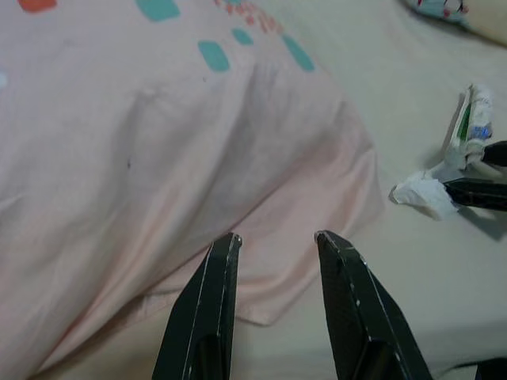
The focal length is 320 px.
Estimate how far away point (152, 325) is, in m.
0.233
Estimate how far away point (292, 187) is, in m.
0.280
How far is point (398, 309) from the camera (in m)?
0.073
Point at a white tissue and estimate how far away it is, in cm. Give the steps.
Location: (421, 190)
Edge pixels: (408, 178), (436, 219)
Size in pixels = √((436 − 408)² + (219 − 178)²) = 50 px
Actual size ≈ 4.8 cm
Depth = focal length × actual size ÷ size in pixels = 320 × 4.8 ÷ 50 = 30.7 cm
